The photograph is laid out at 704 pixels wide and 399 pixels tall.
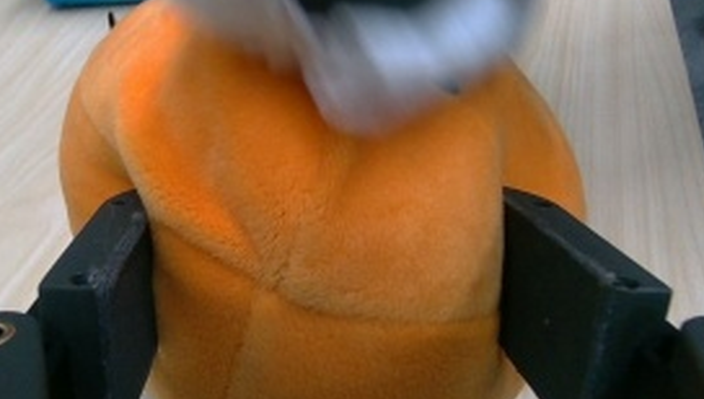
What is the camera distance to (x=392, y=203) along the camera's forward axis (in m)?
0.08

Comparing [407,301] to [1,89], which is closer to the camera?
[407,301]

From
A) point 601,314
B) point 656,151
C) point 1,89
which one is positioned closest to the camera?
point 601,314

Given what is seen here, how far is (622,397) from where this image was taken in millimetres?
77

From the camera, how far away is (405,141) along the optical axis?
8.0 centimetres

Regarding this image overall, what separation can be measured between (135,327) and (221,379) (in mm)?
15

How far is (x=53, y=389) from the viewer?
62 millimetres

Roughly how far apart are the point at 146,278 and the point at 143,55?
0.04 metres

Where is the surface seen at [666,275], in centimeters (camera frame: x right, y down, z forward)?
(9.7, 2.4, 19.1)

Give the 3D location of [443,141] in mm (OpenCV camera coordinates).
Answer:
(13, -8, 82)

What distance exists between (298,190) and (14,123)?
23.0 cm

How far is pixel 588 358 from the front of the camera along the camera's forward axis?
0.07m

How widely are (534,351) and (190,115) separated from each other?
0.06m

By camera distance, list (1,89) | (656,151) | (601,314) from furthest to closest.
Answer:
(1,89) > (656,151) > (601,314)

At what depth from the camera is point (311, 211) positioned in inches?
2.95

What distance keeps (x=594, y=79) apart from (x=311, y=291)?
0.744 ft

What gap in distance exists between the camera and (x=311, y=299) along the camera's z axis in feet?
0.25

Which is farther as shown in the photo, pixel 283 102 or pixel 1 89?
pixel 1 89

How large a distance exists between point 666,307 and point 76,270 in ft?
0.24

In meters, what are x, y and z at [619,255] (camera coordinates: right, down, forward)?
(0.035, 0.007, 0.080)

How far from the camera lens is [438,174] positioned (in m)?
0.08

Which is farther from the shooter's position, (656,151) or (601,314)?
(656,151)

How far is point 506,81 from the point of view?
0.330ft
